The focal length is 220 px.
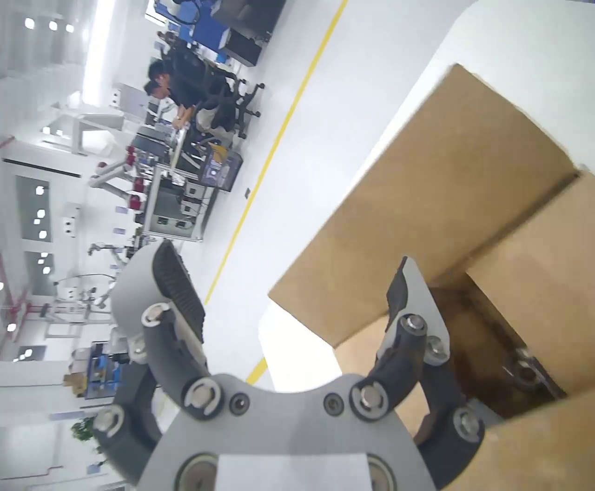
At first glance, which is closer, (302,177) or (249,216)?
(302,177)

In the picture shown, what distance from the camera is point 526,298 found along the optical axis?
174 mm

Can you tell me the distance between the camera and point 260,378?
1811 mm

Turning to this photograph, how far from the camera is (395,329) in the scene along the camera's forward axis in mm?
82

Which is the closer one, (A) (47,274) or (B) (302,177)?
(B) (302,177)

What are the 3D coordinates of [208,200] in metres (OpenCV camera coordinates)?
(-1.185, -0.681, 3.283)

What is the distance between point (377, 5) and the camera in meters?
1.31

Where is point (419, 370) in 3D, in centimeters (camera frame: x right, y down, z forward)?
(4.2, 4.0, 6.9)

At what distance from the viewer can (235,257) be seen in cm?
249.8

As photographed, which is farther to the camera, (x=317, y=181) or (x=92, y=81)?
(x=92, y=81)

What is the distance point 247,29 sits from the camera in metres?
2.57

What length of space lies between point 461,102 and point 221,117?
294.2 centimetres

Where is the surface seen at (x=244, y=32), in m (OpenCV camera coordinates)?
(-0.560, -2.711, 2.659)

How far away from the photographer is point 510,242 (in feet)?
0.61

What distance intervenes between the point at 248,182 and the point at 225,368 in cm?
203.8

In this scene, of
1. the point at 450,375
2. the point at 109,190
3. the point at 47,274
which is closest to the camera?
the point at 450,375

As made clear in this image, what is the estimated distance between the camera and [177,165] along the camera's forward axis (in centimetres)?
285.0

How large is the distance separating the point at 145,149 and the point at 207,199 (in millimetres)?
983

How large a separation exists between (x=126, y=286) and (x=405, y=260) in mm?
131

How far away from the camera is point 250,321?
206.3 centimetres

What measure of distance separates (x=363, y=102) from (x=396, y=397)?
161.0 cm

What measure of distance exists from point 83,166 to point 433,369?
7.20 meters

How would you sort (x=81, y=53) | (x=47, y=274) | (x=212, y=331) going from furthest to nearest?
(x=47, y=274), (x=81, y=53), (x=212, y=331)
